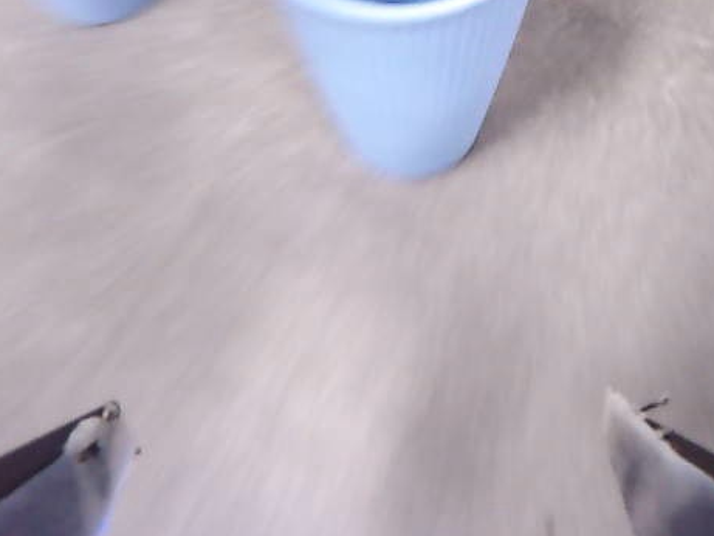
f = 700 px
**Question:** Give me the difference in range between the point at column 707, row 307 and the cup seen at column 397, row 36, the first being farther. Report lengths in cm. A rough figure will do.
**Answer:** ~6 centimeters.

**Question:** Does the point at column 660, row 219 fall at a range of less than 60 centimeters from the camera?
**Answer:** Yep.

**Question:** Tell me the distance from the camera to the point at column 73, row 460. Report lengths in cm. A rough figure will do.
**Answer:** ~9 centimeters.

